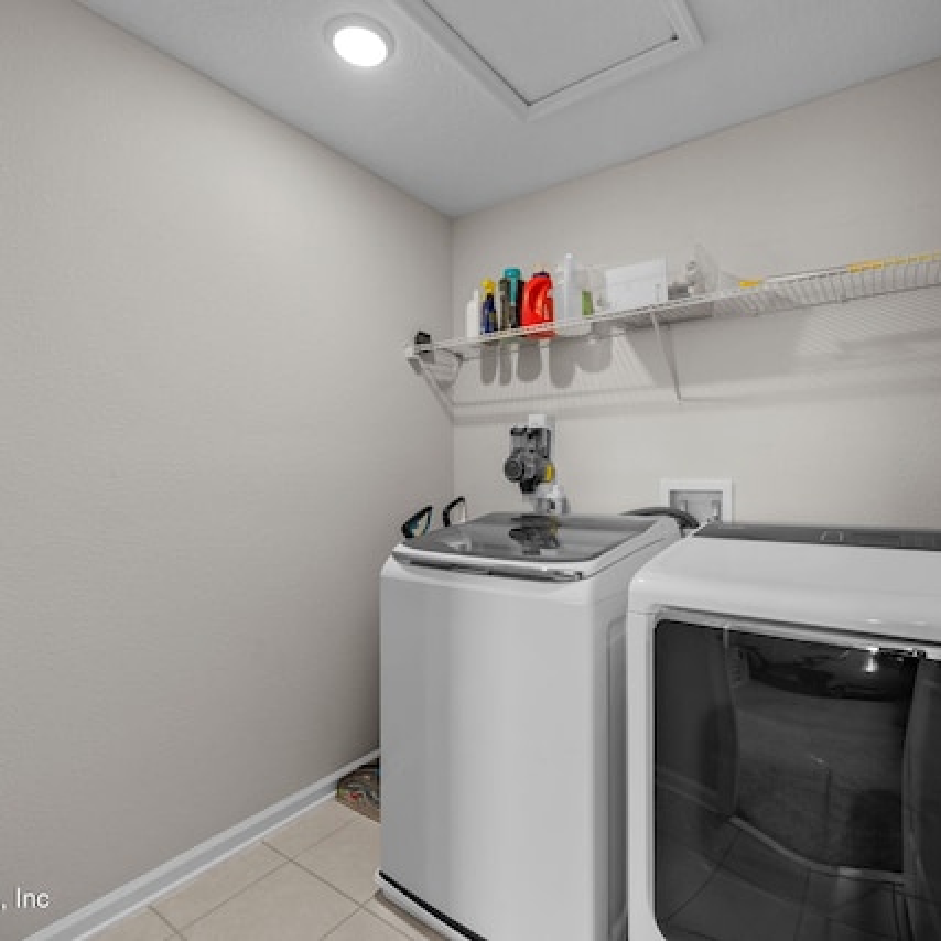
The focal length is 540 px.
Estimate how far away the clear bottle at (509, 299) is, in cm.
227.3
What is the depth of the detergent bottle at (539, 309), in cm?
218.0
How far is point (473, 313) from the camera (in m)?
2.379
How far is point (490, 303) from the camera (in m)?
2.347
